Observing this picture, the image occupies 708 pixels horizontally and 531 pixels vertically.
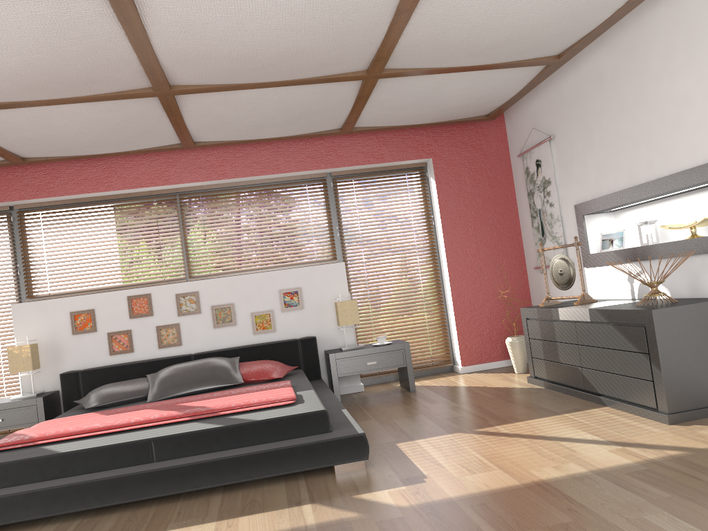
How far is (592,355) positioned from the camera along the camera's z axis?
12.9ft

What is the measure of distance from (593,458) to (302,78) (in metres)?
2.87

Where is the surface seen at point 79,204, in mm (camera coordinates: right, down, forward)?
(-2537, -565, 5659)

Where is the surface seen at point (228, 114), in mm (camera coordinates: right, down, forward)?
(-928, -1117, 4535)

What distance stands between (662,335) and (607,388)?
67 centimetres

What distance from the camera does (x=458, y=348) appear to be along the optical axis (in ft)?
19.4

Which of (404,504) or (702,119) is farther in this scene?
(702,119)

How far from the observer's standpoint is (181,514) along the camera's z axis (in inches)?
112

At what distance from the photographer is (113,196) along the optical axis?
18.6ft

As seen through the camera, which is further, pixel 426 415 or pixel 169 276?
pixel 169 276

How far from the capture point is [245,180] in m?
5.81

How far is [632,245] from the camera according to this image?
186 inches

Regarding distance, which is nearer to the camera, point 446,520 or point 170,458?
point 446,520

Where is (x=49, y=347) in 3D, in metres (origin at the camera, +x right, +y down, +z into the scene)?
(-2.61, 0.70, 5.26)

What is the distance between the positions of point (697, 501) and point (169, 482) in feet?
7.51

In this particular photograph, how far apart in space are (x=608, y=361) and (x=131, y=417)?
2.88 meters

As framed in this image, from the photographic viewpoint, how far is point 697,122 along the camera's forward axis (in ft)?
11.6

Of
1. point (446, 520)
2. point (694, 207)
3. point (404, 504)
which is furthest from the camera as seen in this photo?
point (694, 207)

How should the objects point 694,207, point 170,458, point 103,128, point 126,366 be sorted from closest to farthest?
point 170,458 < point 694,207 < point 103,128 < point 126,366

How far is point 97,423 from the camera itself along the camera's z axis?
3524mm

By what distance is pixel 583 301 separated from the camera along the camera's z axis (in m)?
4.44

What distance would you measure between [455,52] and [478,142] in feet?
7.26

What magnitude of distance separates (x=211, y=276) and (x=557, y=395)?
10.7ft
